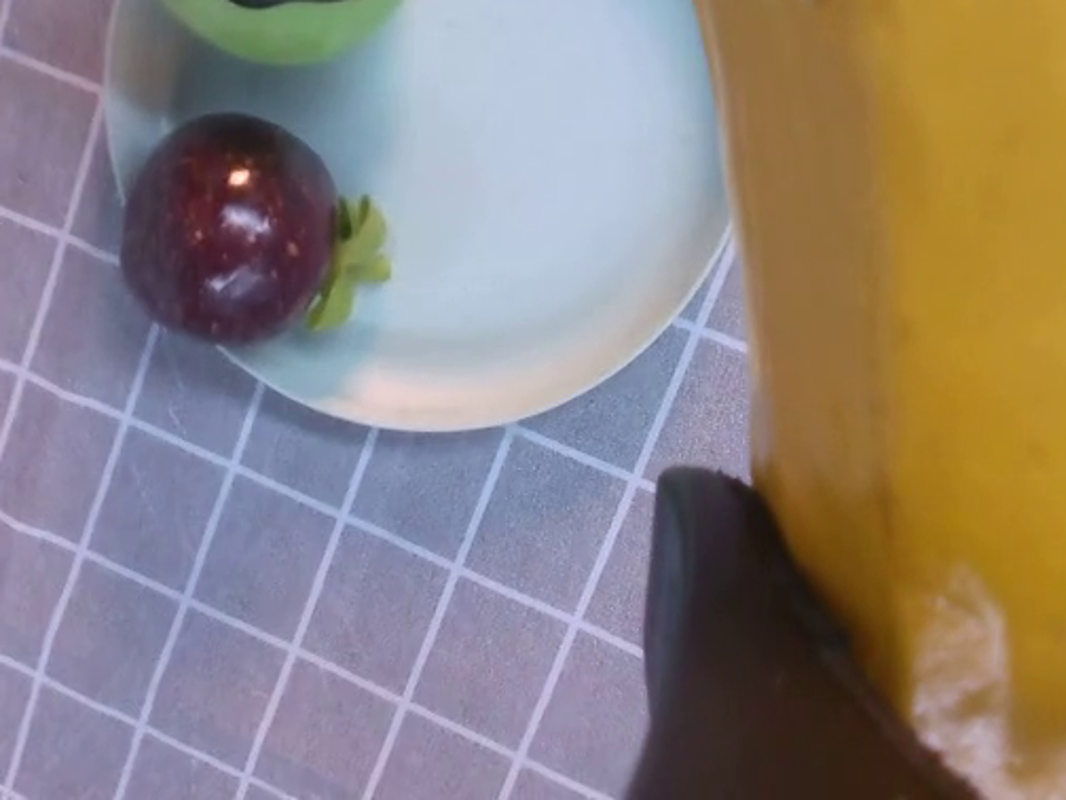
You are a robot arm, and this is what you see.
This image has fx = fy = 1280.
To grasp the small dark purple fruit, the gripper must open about 5.6 centimeters.
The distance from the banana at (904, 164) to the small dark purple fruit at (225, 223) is 26.2 centimeters.
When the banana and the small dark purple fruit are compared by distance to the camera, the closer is the banana.
